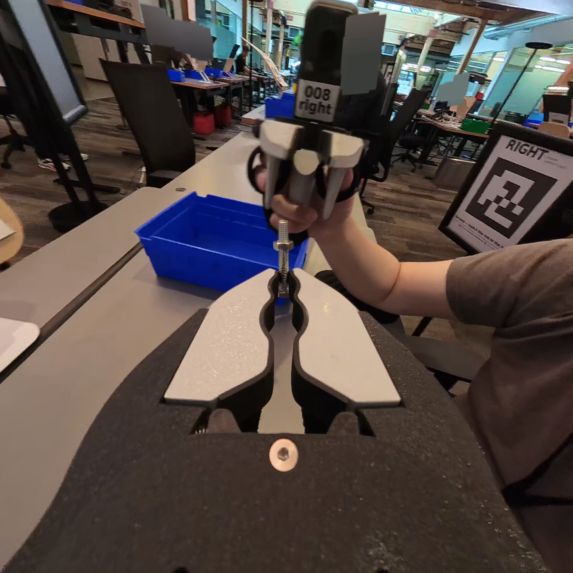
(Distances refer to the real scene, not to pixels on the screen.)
Any idea how far the spot at (x=66, y=310) is from the spot at (x=565, y=203)?
Answer: 984 millimeters
Need the closer of the spot at (x=66, y=310) and the spot at (x=565, y=203) to the camera.
Answer: the spot at (x=66, y=310)
At what distance from the camera does the spot at (x=537, y=315) appear?
Answer: 293 millimeters
How far off is the spot at (x=284, y=312) from whoever took this picture?
Answer: 460 millimeters
Is the separation between the spot at (x=55, y=333) and the camera under 160 millimeters? Answer yes or no.
Answer: no
Depth of the spot at (x=290, y=431) from the viewer?
Answer: 309 millimeters
Need depth of the spot at (x=82, y=112) from the camera.
Answer: 768 millimeters
distance from the spot at (x=82, y=112) to the spot at (x=284, y=312)?
Answer: 940 millimeters
